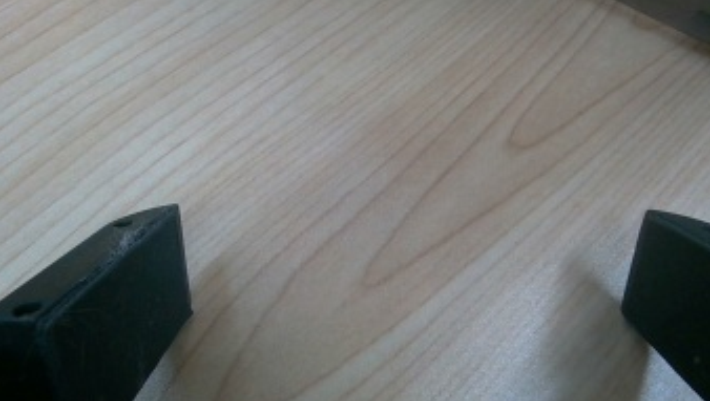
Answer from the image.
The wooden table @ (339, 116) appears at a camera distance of 117 millimeters.
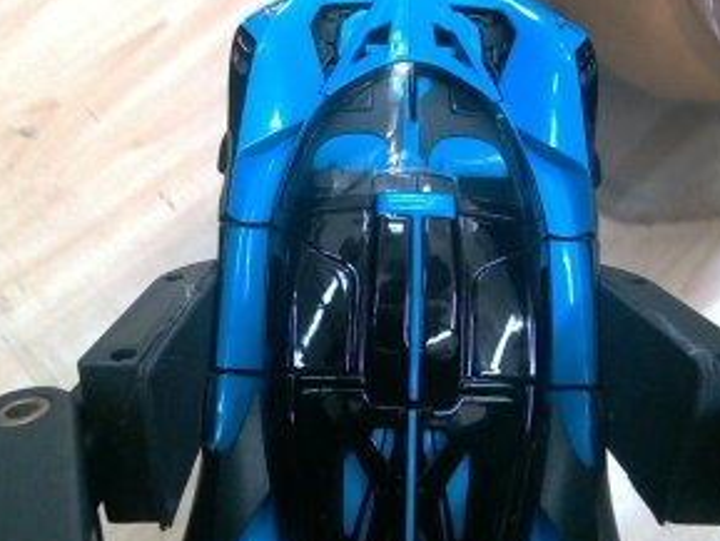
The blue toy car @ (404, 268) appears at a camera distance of 73 millimeters.
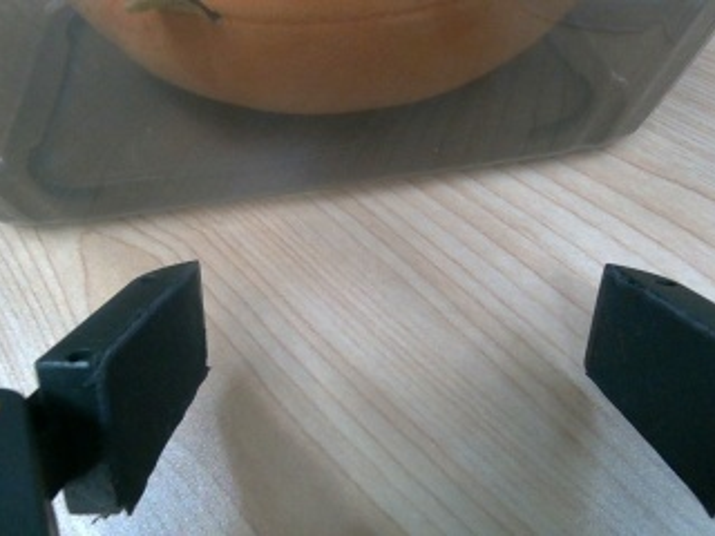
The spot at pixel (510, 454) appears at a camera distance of 98 millimeters.
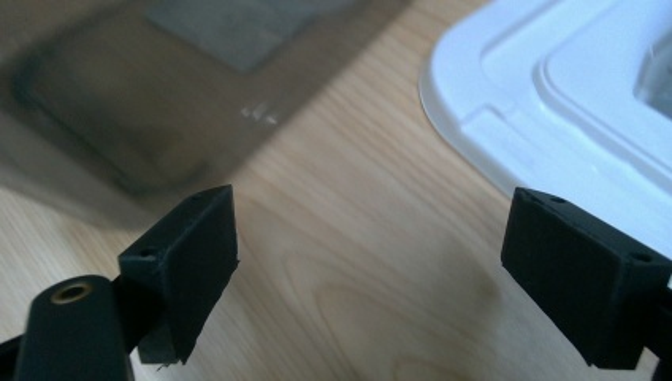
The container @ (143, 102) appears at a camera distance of 142 millimeters.
